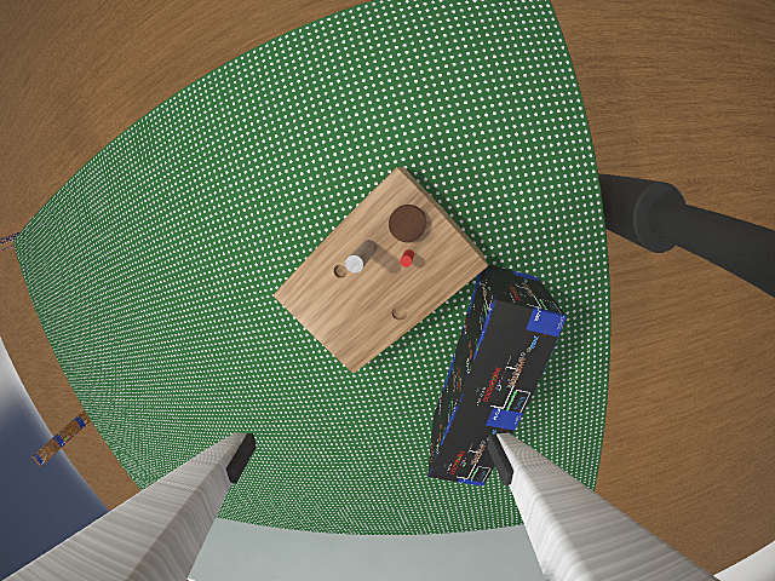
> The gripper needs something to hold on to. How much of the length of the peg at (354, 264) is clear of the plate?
65 mm
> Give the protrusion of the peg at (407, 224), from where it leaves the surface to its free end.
11 mm
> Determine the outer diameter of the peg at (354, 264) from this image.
17 mm
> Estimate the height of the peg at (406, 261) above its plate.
26 mm
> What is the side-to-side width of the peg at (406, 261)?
12 mm
